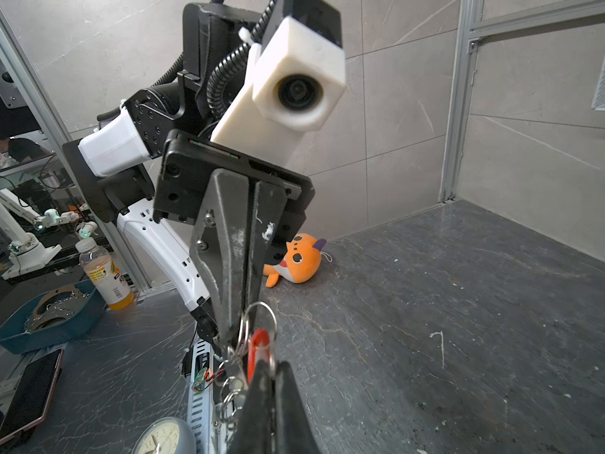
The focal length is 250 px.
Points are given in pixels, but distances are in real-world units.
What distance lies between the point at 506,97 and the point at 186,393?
3.150 feet

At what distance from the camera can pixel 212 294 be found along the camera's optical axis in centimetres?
13.9

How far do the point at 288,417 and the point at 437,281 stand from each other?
60.6 cm

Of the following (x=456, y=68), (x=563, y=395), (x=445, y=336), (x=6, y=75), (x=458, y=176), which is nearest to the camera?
(x=563, y=395)

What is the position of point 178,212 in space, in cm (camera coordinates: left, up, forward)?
(8.3, 0.9, 16.1)

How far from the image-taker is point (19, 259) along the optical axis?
0.884 m

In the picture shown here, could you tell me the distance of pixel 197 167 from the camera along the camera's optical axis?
138mm

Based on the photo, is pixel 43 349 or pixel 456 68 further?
pixel 456 68

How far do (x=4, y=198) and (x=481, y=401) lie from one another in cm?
147.2

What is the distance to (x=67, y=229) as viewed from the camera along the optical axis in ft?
3.099

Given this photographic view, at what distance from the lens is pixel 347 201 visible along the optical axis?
839mm

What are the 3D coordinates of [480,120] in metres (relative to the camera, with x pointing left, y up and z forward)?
(-0.491, 0.278, 0.772)

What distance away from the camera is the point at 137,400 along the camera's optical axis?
444 mm

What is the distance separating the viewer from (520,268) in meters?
0.593

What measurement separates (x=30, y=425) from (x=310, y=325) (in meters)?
0.536

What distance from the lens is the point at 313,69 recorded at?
10.0 cm

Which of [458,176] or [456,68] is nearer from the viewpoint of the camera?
[456,68]

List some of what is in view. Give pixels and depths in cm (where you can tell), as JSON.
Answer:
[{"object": "orange plush toy", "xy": [297, 260], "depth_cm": 60.2}, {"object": "small split rings", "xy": [242, 341]}]
